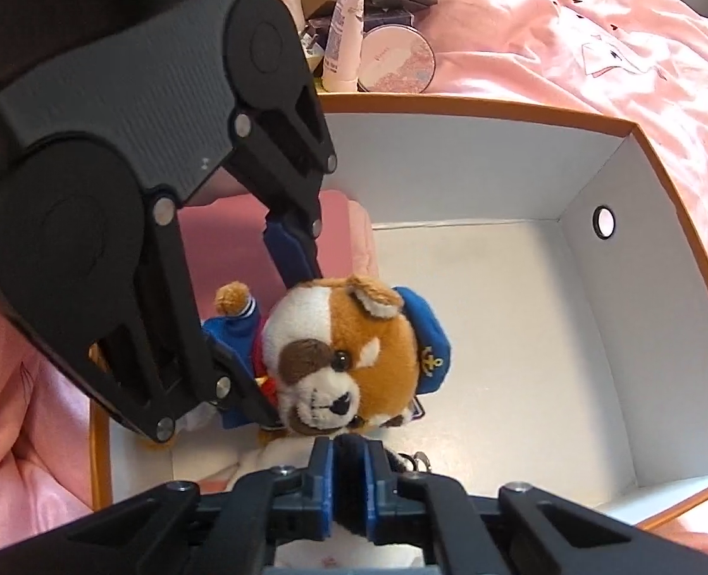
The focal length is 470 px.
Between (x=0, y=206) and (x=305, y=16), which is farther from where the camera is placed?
(x=305, y=16)

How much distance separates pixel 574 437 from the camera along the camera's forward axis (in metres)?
0.273

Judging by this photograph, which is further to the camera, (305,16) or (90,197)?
(305,16)

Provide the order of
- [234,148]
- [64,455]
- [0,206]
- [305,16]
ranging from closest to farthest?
[0,206] < [234,148] < [64,455] < [305,16]

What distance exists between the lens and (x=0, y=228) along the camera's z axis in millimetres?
75

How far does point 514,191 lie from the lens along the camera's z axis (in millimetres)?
307

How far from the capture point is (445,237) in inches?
12.86

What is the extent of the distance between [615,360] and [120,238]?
0.306 metres

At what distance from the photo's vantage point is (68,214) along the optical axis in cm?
8.9

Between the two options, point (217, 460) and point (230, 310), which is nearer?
point (230, 310)

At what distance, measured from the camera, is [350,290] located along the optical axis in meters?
0.183

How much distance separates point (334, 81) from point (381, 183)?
13.1 centimetres

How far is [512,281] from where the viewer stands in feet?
1.046

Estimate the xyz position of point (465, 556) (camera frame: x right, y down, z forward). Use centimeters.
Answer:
(1.7, 3.9, 6.0)

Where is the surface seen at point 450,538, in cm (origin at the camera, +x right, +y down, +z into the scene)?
(1.5, 3.9, 6.6)

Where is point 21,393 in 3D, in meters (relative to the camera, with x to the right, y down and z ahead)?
(-0.183, 0.053, 0.209)

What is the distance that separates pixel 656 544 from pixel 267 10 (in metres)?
0.162

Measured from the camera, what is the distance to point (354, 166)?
0.262 m

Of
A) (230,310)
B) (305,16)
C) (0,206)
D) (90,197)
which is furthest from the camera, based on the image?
(305,16)

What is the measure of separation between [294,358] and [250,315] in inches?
1.11

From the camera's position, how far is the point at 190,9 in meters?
0.102

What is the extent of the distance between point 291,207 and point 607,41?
1.758 feet

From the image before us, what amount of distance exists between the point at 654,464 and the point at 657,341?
0.266 feet
